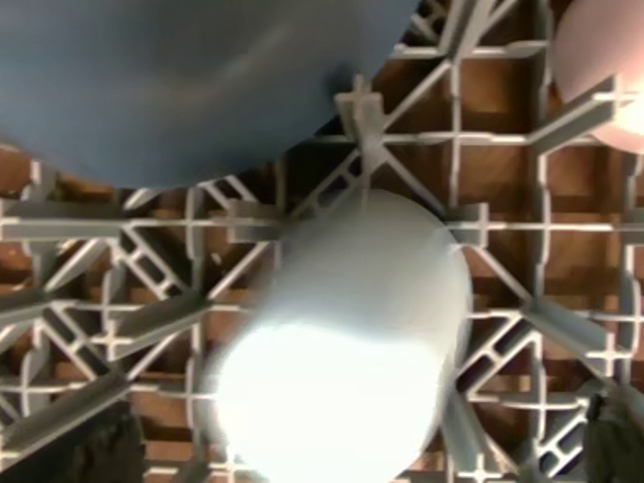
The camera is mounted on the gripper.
If you measured from the camera, would the point at (60, 439) or the point at (183, 211) be closer?
A: the point at (60, 439) B: the point at (183, 211)
A
What's the distance to the point at (403, 85) from the camera position?
A: 2.0 inches B: 0.9 inches C: 9.5 inches D: 4.3 inches
C
Could you estimate how far the point at (208, 274) is from the camera?
A: 9.9 inches B: 16.4 inches C: 44.9 inches D: 27.1 inches
A
